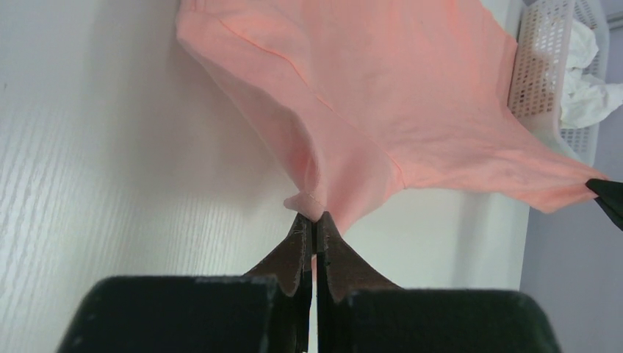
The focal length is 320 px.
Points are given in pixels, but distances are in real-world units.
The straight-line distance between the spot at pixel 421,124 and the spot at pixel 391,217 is 135 millimetres.
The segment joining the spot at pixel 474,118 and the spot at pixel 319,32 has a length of 308 millimetres.
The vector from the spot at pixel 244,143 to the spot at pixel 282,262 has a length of 244 millimetres.
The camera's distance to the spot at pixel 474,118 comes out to 515 millimetres.
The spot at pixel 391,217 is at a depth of 452 millimetres.
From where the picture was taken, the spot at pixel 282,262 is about 86 millimetres away.
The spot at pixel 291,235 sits 109 millimetres from the camera.
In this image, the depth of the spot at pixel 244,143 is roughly 314 millimetres.
